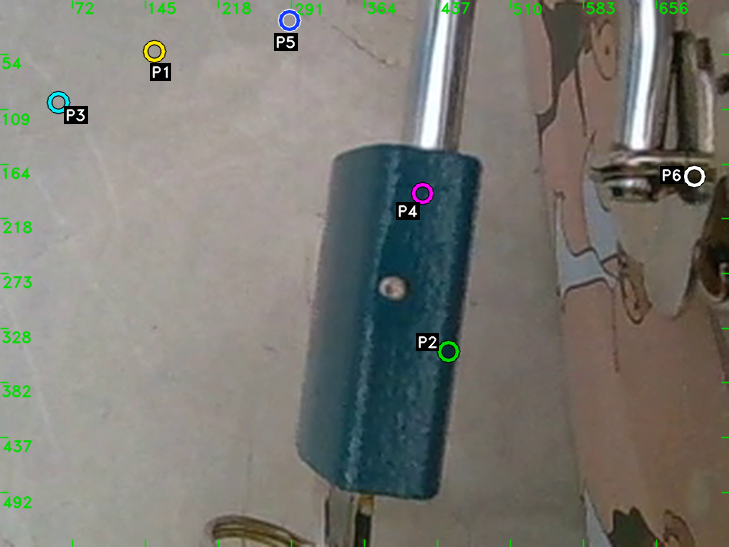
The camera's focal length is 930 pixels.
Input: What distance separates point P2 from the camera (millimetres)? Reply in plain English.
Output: Depth: 64mm.
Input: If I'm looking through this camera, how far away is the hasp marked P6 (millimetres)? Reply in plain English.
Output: 67mm, roughly.
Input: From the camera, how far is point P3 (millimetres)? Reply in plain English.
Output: Looks like 127mm.
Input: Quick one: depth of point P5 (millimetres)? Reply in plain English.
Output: The depth is 130mm.
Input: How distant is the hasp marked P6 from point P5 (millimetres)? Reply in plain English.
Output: Roughly 77mm in a straight line.
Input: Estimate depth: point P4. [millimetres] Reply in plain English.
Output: Close to 63mm.
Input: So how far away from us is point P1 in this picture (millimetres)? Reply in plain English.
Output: 128mm or so.
